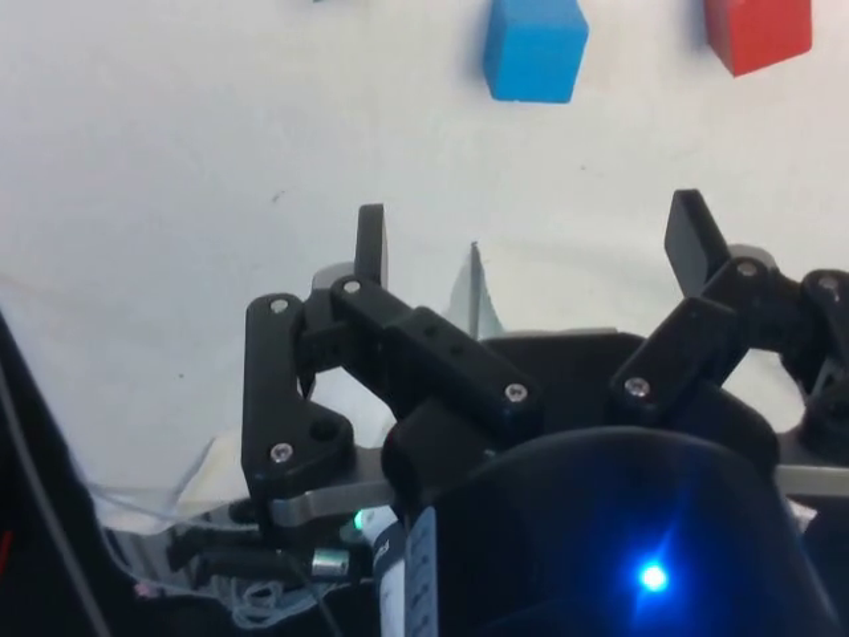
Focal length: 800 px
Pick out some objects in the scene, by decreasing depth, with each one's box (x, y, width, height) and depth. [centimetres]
1. red cube: [703, 0, 109, 77]; 48.4 cm
2. blue cube: [484, 0, 105, 102]; 47.6 cm

